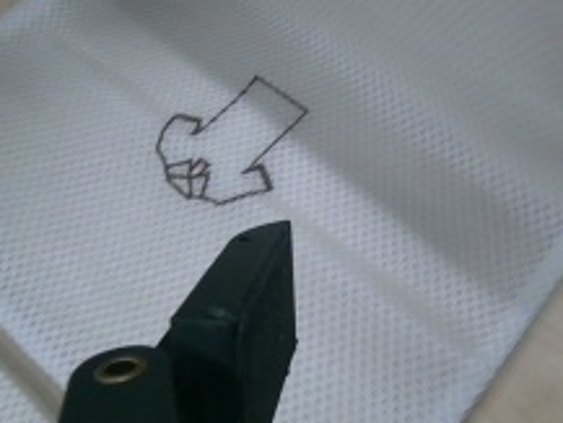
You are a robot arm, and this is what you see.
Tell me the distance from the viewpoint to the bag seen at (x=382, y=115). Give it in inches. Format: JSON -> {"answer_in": 10.0}
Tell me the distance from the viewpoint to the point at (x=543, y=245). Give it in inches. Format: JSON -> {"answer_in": 8.3}
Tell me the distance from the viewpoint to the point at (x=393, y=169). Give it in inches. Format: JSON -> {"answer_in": 9.5}
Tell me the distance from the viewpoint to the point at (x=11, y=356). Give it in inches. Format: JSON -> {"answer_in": 9.6}
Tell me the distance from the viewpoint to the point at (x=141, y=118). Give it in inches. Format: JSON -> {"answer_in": 11.1}
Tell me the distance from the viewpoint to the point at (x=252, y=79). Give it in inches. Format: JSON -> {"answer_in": 11.0}
